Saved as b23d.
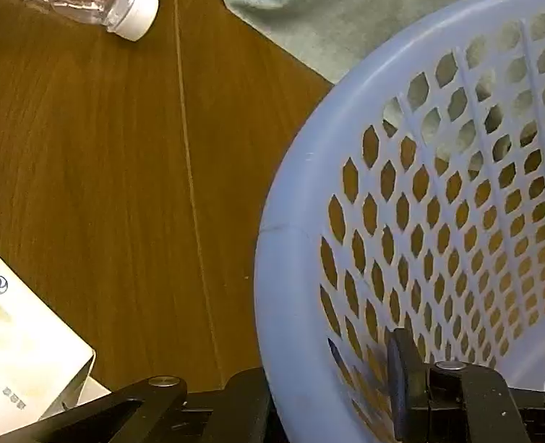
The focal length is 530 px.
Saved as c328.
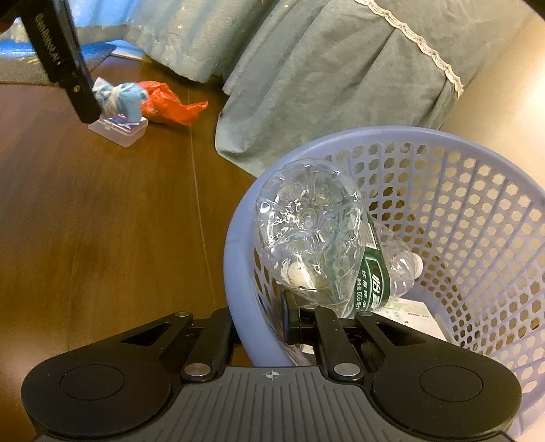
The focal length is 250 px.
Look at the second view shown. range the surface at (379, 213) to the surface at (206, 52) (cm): 56.9
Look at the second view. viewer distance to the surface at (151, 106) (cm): 35.4
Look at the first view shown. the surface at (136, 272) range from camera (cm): 23.1
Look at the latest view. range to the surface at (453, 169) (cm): 14.5
